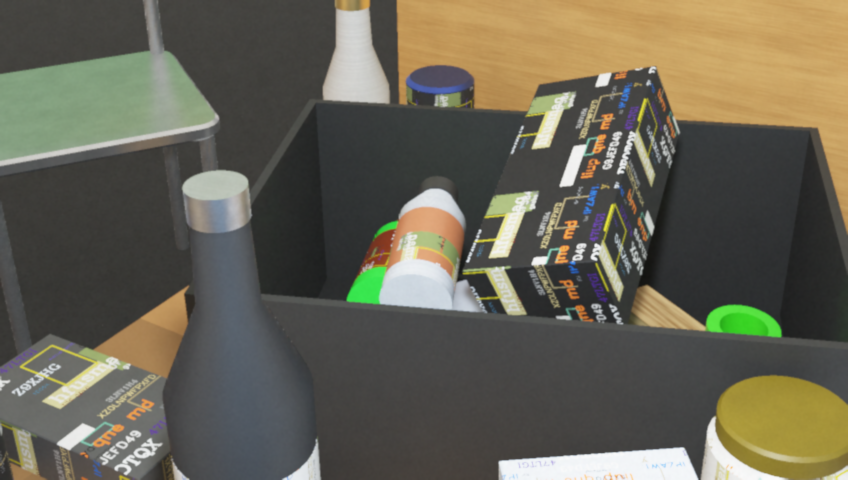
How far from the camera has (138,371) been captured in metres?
0.863

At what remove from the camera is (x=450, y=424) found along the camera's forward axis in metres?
0.725

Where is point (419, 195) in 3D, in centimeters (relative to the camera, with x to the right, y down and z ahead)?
(-0.3, -3.2, 85.8)

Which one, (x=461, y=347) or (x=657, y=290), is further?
(x=657, y=290)

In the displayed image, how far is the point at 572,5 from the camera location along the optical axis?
1.126 meters

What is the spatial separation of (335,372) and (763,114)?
0.539 m

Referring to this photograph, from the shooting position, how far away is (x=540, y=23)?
1.154 m

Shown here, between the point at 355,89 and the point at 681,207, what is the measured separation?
0.991 feet

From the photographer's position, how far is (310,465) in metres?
0.611

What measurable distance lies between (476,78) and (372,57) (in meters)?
0.201

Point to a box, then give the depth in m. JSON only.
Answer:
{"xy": [577, 200], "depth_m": 0.758}

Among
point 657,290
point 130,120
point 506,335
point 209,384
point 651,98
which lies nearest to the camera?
point 209,384

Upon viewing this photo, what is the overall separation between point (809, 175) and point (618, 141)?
0.620 ft

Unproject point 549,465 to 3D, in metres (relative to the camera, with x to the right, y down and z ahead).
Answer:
(0.061, 0.109, 0.573)

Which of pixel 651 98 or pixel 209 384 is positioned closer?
pixel 209 384

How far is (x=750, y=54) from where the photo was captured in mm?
1052

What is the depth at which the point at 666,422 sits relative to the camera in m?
0.697

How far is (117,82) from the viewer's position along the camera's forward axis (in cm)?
228.2
